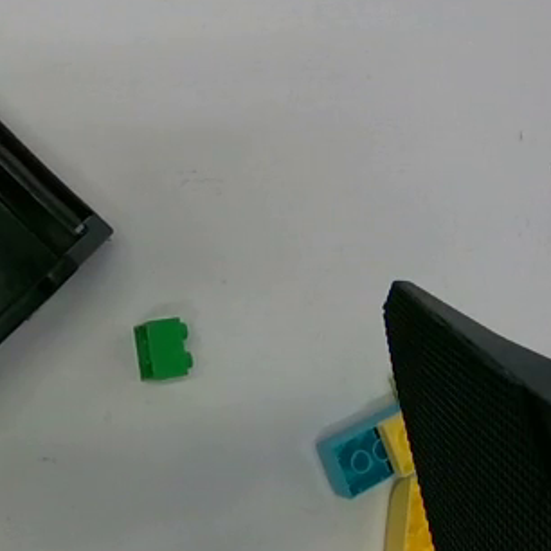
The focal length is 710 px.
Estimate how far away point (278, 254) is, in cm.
44.1
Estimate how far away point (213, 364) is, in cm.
41.2
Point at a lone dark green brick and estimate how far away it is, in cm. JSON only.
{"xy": [162, 352], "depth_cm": 37.4}
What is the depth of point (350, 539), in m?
0.41
